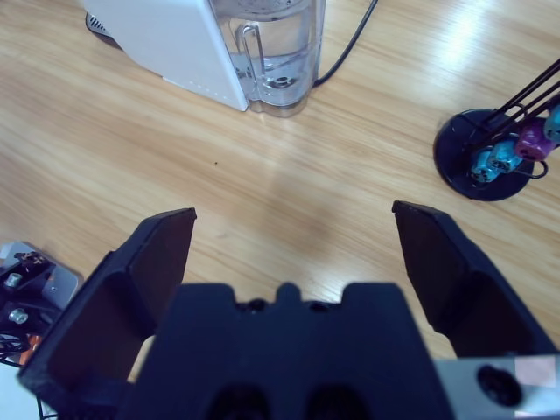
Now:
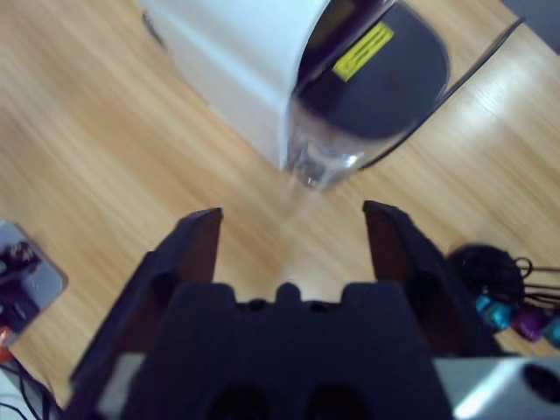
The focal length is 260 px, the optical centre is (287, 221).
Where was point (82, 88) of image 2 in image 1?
[51, 106]
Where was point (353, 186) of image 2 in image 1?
[321, 102]
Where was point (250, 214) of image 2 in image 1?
[231, 161]
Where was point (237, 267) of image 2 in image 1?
[233, 213]
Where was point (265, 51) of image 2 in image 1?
out of view
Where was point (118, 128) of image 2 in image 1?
[90, 127]
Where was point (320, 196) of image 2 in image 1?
[291, 122]
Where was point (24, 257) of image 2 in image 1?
[36, 262]
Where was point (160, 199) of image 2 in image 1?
[144, 175]
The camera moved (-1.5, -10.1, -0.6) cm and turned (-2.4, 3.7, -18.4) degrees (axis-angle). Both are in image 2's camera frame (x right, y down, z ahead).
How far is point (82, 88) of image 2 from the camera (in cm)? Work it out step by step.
Same point in image 1: (51, 106)
Lens distortion: too large to triangulate
Depth by eye ≈ 32.7 cm
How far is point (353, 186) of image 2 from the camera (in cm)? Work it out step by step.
Same point in image 1: (321, 102)
Lens distortion: small
Corrected for the turn = (321, 102) rotated by (2.4, -3.7, 18.4) degrees = (343, 105)
Shift in y = 105 - 186 = -81 px
Pixels from centre = 105 - 221 = -116 px
Depth = (focal length × move down - pixels from centre × move ahead) / shift = (260 × (-10.1) - (-116) × (-0.6)) / (-81) = (-2626 - 69.6) / (-81) = -2695.6 / (-81) = 33.3 cm
